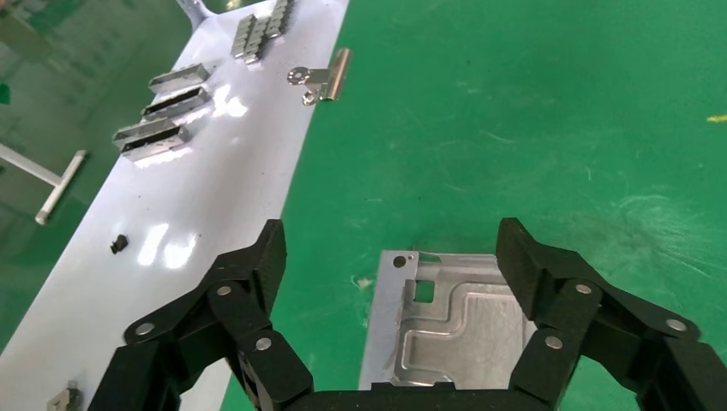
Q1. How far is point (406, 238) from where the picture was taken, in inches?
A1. About 10.0 in

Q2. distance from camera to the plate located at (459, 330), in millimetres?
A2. About 212 mm

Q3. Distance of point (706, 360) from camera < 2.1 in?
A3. No

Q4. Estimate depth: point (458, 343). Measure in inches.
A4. About 8.2 in

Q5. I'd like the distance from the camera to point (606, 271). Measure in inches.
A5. About 8.0 in

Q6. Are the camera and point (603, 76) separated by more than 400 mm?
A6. No

